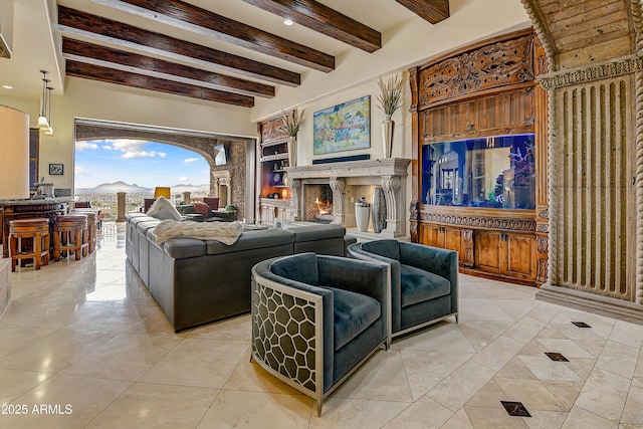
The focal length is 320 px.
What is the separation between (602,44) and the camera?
2.95 m

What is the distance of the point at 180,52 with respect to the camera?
5.43 metres

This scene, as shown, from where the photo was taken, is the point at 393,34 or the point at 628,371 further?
the point at 393,34

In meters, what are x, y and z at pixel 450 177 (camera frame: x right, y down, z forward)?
(1.91, -0.55, 4.68)

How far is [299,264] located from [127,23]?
5.10 meters

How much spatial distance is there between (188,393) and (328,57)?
6.00 m

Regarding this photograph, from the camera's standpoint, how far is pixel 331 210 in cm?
711

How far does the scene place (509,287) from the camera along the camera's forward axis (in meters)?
3.80

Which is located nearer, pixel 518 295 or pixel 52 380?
pixel 52 380

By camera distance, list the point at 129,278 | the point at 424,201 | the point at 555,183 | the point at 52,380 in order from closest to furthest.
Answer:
the point at 52,380, the point at 555,183, the point at 129,278, the point at 424,201

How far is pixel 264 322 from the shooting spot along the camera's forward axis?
190 cm

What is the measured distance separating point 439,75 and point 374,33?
4.59 ft

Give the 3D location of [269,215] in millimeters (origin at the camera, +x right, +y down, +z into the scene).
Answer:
(-1443, 28, 8805)

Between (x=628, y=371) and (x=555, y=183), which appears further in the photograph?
(x=555, y=183)

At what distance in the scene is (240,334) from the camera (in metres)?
2.52

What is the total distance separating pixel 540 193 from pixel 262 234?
3.19m

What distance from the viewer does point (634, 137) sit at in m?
2.82

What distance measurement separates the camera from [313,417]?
1.59 m

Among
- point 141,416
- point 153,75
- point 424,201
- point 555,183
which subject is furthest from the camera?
point 153,75

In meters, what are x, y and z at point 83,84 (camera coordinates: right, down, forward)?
(-5.13, -2.80, 6.82)

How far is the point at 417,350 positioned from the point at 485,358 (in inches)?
17.7

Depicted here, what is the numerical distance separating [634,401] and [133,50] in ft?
25.7

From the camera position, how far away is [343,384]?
6.11 feet
